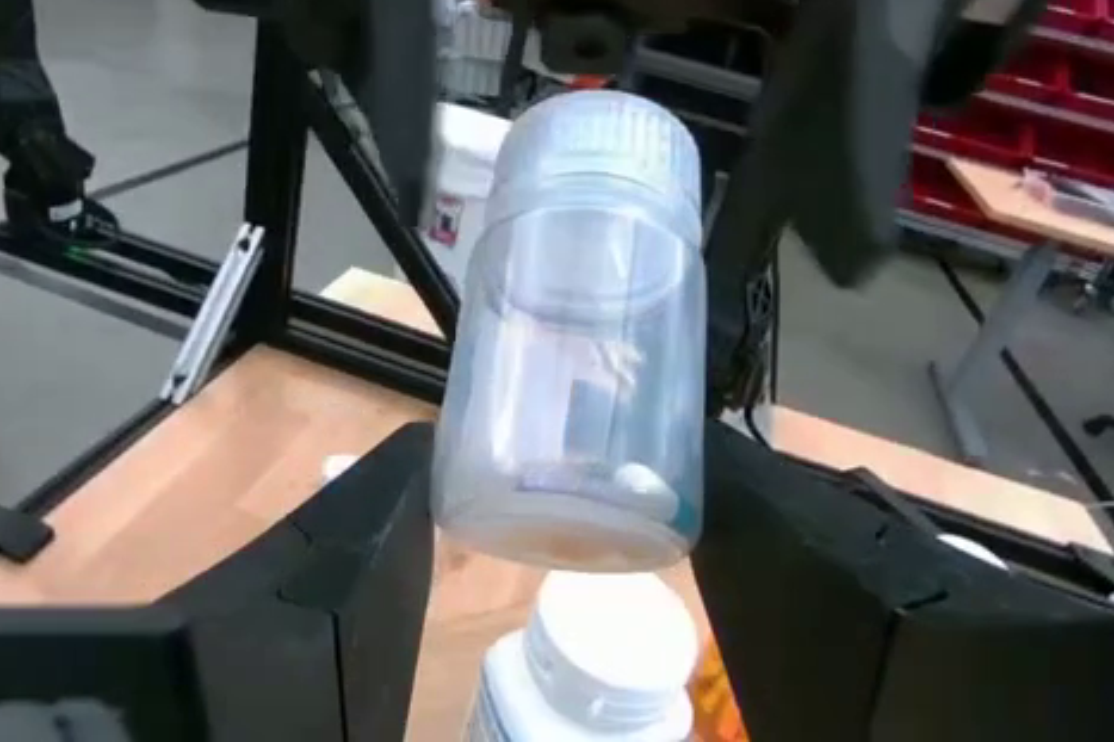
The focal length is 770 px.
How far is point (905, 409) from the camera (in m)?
2.56
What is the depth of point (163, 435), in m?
0.53
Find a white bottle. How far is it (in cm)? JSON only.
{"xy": [583, 674], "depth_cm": 16.8}
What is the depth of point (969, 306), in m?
3.52
